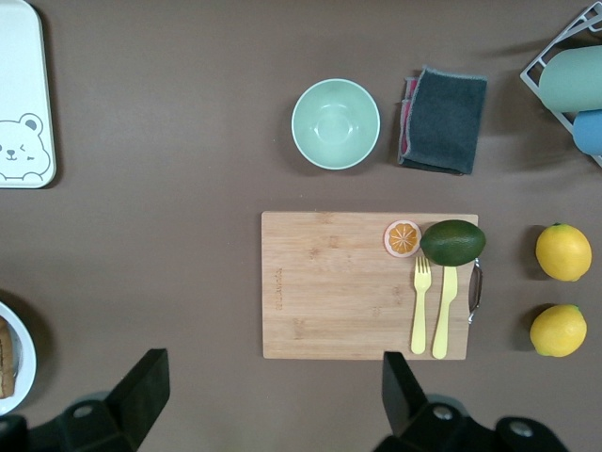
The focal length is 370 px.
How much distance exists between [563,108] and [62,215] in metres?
0.751

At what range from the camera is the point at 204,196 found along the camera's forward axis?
0.564 metres

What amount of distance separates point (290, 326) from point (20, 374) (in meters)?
0.447

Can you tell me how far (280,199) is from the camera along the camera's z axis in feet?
1.848

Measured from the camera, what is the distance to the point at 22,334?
0.570 meters

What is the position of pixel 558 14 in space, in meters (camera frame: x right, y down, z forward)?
(0.367, -0.306, 0.520)

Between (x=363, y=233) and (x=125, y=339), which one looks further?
(x=125, y=339)

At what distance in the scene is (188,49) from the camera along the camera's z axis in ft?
1.749

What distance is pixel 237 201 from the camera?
1.853 ft

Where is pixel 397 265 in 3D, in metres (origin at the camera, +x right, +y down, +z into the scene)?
(0.145, 0.058, 0.561)

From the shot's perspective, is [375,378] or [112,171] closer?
[112,171]

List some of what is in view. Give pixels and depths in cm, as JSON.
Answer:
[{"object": "cutting board", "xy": [328, 282], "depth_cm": 56.8}]

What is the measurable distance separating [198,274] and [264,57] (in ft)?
1.139

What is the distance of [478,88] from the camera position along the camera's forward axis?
51.9 centimetres

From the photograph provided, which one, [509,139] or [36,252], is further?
[36,252]

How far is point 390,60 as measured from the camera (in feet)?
1.744

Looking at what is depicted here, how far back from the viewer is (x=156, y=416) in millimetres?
135

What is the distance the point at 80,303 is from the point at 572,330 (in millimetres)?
766
